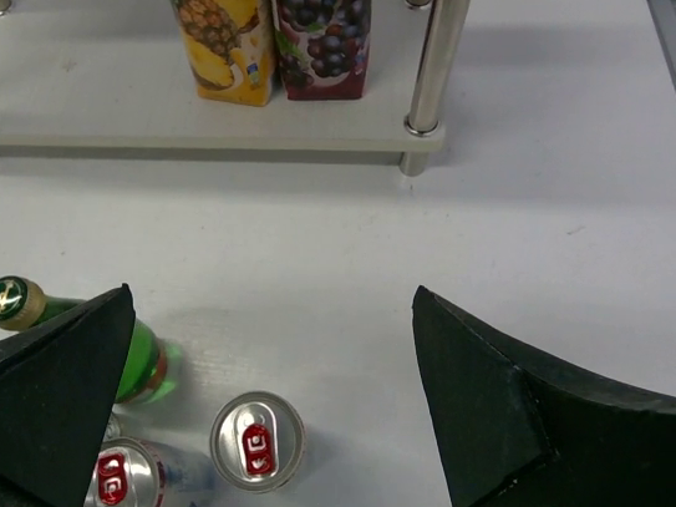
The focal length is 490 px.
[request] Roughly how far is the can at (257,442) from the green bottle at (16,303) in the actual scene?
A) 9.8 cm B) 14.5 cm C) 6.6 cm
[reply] B) 14.5 cm
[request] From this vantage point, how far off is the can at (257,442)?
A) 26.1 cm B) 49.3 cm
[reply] A) 26.1 cm
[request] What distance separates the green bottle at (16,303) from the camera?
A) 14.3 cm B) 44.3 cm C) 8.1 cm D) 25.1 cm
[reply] D) 25.1 cm
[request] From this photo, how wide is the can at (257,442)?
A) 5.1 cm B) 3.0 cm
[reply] A) 5.1 cm
